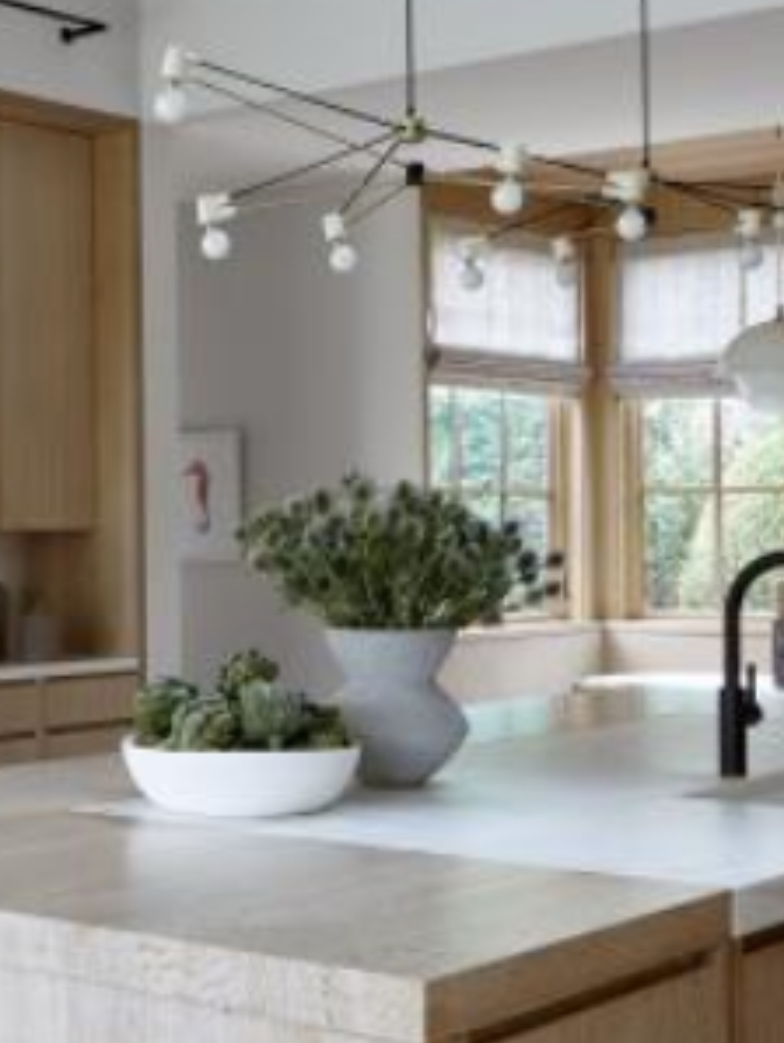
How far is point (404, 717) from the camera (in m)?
2.703
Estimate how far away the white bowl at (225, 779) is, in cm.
245.5
